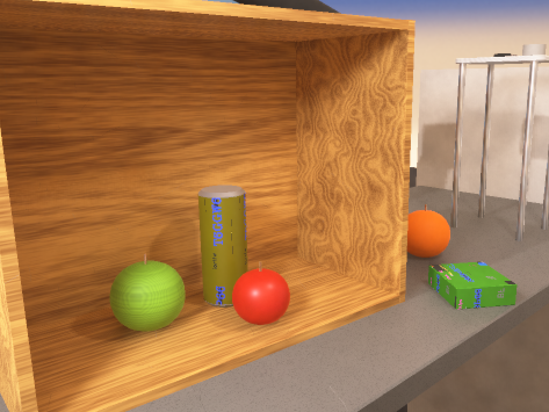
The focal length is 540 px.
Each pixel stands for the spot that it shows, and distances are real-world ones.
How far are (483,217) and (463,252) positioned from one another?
9.32 inches

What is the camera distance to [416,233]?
771mm

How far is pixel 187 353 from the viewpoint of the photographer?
0.52 m

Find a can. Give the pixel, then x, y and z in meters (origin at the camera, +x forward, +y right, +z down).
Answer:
[222, 241], at (0.596, -0.057, 0.040)

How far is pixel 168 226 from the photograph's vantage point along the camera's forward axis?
655 millimetres

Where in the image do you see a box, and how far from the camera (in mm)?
[471,284], 619 mm

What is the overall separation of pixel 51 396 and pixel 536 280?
59.1 centimetres

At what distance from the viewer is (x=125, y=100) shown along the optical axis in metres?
0.60

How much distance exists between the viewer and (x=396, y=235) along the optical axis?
626 mm

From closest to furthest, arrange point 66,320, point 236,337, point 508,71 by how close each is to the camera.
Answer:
point 236,337
point 66,320
point 508,71

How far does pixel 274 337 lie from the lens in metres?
0.54

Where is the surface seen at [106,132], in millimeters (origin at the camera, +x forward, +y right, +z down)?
(591, -182, -79)

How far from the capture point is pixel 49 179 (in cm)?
56.5

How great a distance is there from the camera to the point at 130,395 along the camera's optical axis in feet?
1.47

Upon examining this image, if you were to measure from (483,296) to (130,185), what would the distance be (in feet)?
1.40

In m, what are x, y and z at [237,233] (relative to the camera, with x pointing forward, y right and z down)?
(0.600, -0.041, 0.031)

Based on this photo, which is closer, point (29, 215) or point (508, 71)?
point (29, 215)

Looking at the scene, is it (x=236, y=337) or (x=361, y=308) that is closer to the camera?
(x=236, y=337)

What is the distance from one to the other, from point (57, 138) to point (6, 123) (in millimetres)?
49
